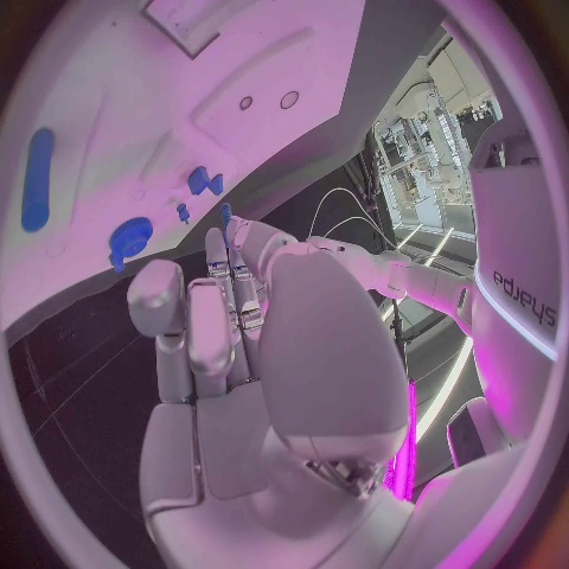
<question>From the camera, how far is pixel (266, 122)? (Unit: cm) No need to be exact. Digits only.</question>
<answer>14</answer>
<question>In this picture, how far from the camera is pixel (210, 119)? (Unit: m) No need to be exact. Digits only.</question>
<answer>0.10</answer>
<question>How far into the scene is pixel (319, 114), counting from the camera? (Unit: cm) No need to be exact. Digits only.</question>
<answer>18</answer>
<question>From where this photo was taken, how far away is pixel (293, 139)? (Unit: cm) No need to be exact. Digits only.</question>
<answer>21</answer>
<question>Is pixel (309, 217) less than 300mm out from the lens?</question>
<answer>Nope</answer>
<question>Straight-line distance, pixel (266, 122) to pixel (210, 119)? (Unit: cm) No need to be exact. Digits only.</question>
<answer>7</answer>
